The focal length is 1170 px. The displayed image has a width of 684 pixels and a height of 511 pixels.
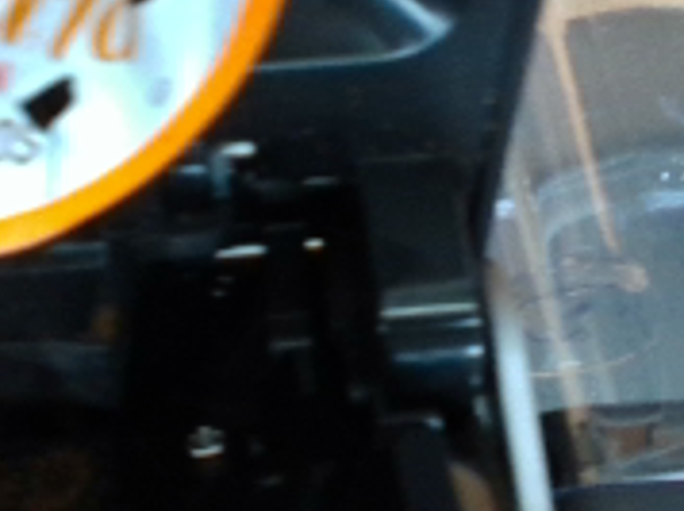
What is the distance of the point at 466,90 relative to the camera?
128mm

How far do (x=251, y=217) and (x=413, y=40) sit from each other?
0.04m

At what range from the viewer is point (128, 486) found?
13.0cm

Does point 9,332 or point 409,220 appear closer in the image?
point 9,332

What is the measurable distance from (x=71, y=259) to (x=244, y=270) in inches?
1.16

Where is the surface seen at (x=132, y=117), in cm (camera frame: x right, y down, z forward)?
(-1.7, -1.1, 9.3)

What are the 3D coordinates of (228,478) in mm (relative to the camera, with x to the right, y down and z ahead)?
(-13, 25, 133)

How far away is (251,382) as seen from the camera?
0.14m

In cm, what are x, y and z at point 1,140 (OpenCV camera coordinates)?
(-2.6, -0.9, 8.9)

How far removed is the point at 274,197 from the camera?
5.66 inches

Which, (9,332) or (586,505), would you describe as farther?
(586,505)

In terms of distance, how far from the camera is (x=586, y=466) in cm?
18.7

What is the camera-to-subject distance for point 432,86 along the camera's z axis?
5.00 inches

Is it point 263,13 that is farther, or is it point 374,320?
point 374,320

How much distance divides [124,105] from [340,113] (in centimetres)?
4.2

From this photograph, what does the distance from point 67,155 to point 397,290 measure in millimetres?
49

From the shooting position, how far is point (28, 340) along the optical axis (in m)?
0.11

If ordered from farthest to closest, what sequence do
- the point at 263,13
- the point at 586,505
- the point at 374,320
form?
1. the point at 586,505
2. the point at 374,320
3. the point at 263,13

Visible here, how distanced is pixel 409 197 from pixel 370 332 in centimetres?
1.6

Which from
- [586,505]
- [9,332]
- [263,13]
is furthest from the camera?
[586,505]

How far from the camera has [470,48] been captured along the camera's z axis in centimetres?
12.2

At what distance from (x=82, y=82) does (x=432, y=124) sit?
0.05 meters

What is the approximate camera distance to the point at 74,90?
89 mm
